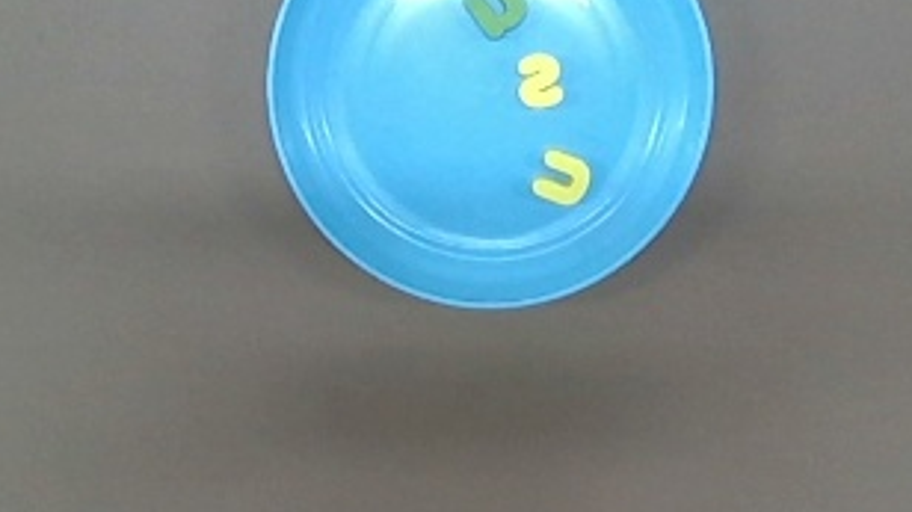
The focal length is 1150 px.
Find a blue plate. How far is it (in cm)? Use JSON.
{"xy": [490, 51], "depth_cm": 52.1}
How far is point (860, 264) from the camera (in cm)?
54.8
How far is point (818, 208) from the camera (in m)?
0.542
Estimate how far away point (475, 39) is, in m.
0.520
